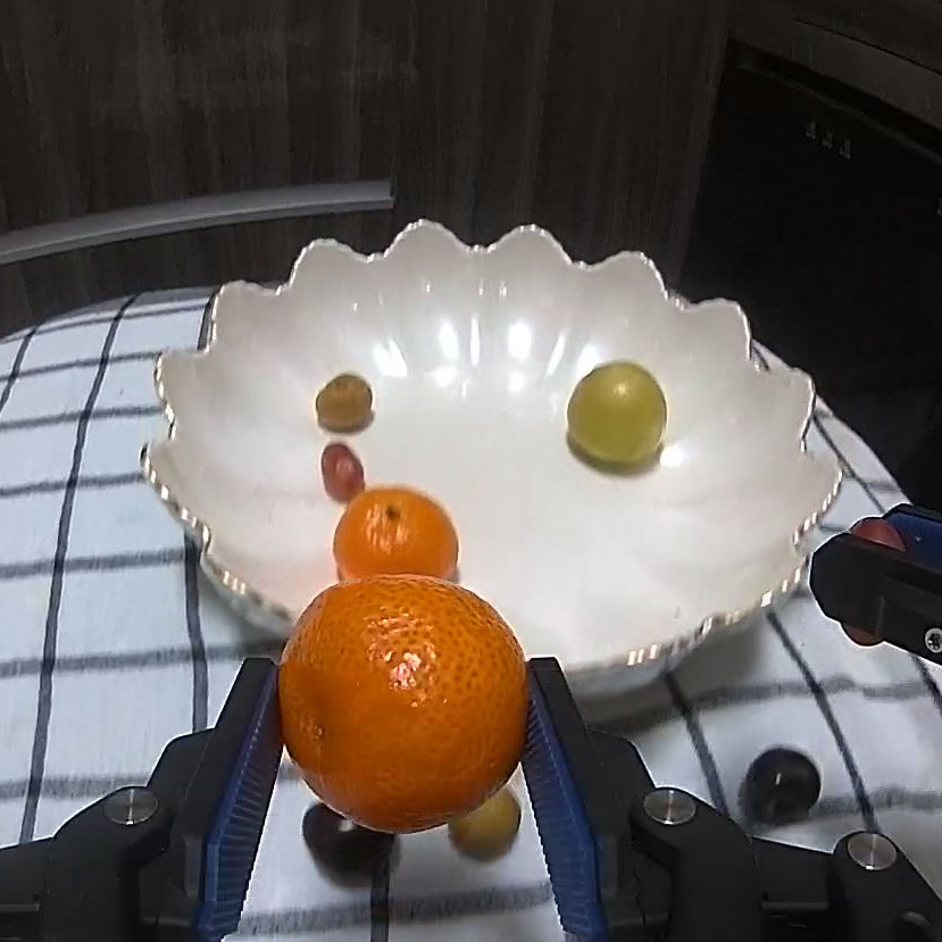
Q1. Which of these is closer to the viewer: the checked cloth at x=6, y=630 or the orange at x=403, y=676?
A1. The orange is closest.

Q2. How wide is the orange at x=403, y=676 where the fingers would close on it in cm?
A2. About 4.0 cm.

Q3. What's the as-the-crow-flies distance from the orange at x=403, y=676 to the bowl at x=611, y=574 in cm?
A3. About 19.9 cm.

